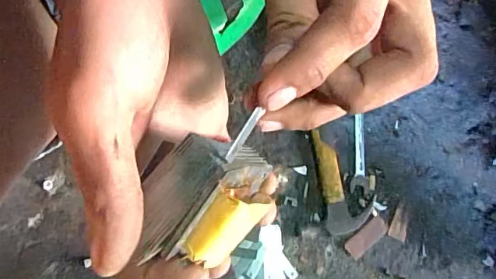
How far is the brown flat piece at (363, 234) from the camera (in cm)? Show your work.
Opposite edges: (348, 255), (385, 220)
Real span ≈ 6.2 cm
Apparent span = √((385 - 348)² + (255 - 220)²) = 51 px
Focal length ≈ 460 px
Depth = focal length · real span / apparent span = 460 · 6.2 / 51 = 55.9 cm
